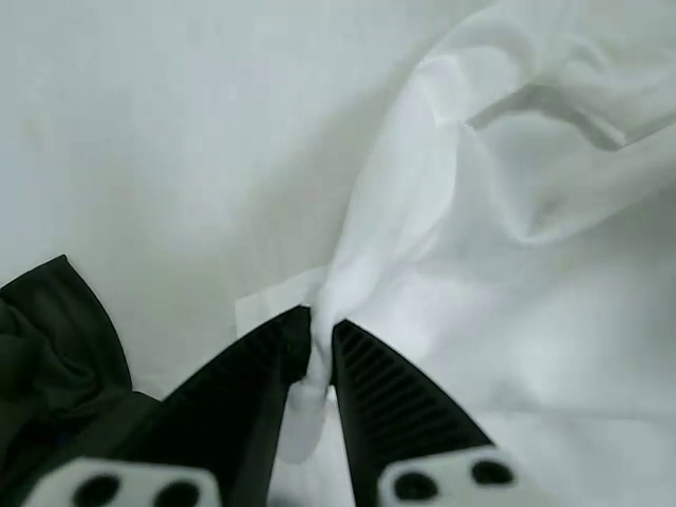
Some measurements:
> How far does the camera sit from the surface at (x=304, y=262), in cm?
21.9 cm
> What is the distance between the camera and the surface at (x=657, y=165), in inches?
6.2 in
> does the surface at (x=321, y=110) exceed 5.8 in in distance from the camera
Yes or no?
yes
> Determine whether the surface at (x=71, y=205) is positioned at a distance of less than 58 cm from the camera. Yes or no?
yes
